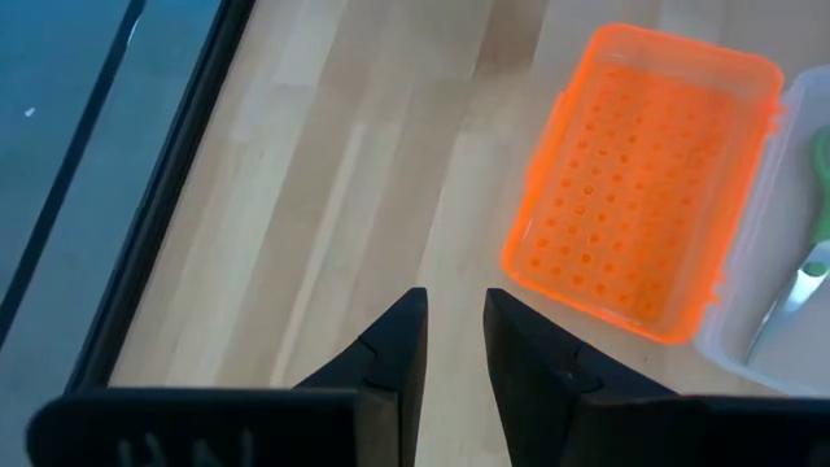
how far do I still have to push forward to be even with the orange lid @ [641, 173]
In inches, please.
8.7 inches
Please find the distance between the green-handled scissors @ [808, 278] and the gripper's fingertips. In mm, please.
313 millimetres
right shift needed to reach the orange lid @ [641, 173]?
Yes
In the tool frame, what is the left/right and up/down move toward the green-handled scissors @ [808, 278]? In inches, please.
Right by 10.1 inches / down by 2.7 inches
